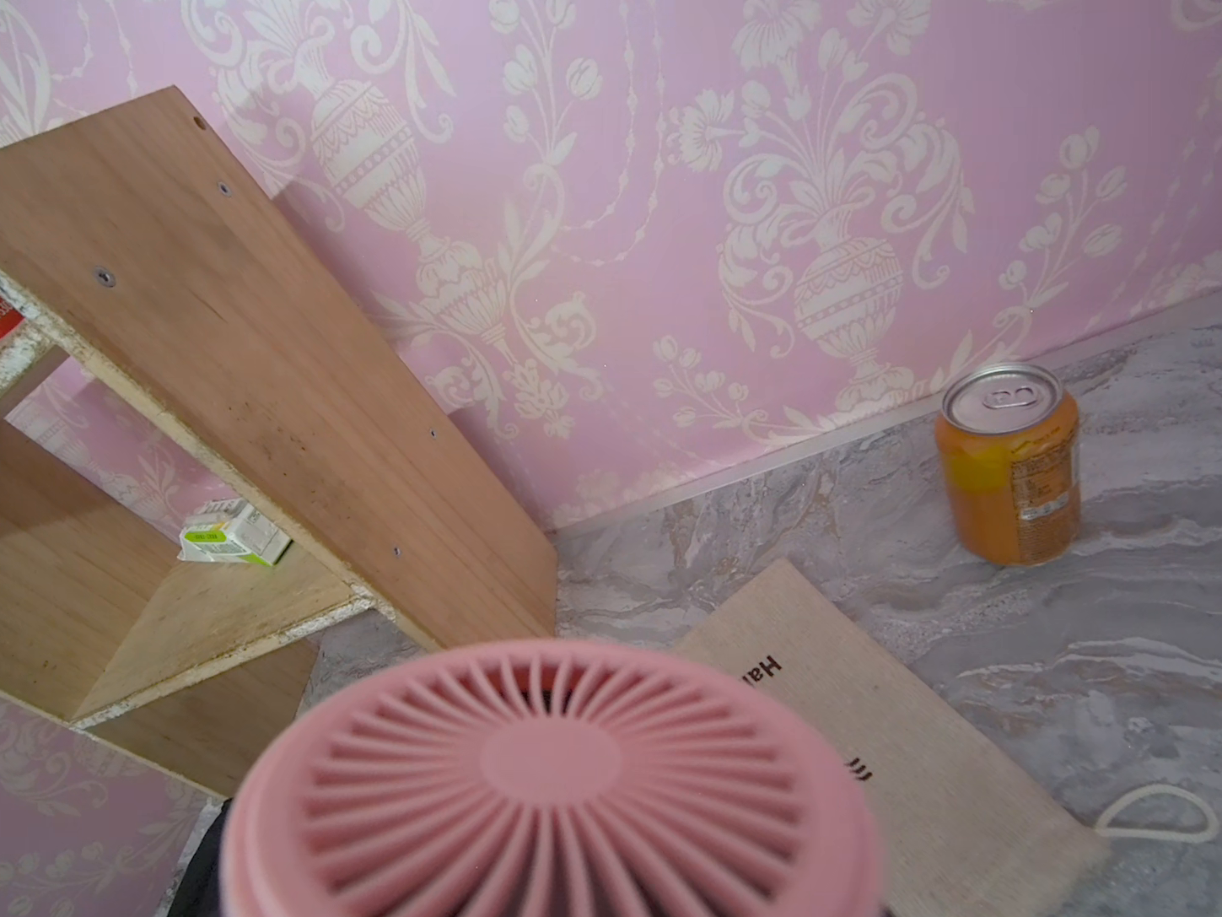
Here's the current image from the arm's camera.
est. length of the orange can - 119 mm.
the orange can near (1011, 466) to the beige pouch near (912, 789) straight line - 180 mm.
